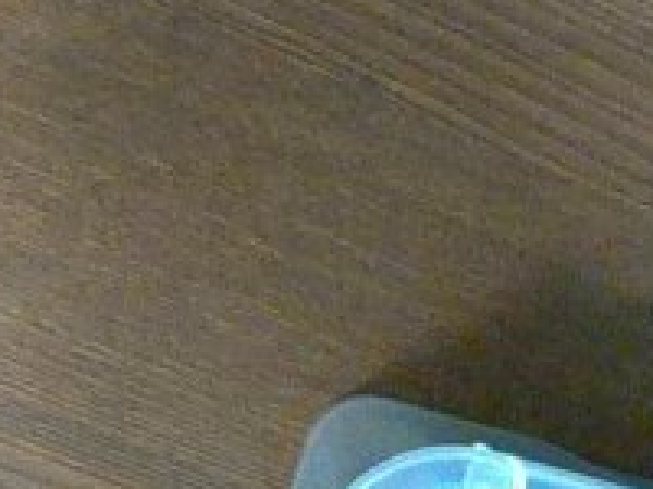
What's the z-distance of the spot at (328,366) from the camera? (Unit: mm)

It's 336 millimeters away.

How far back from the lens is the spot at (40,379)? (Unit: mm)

About 324 millimeters from the camera.

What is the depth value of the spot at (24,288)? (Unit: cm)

The depth is 32.0 centimeters.

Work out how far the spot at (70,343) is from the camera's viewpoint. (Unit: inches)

12.8 inches from the camera.

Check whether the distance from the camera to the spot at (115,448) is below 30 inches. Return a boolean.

true

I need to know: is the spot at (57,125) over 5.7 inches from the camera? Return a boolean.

true

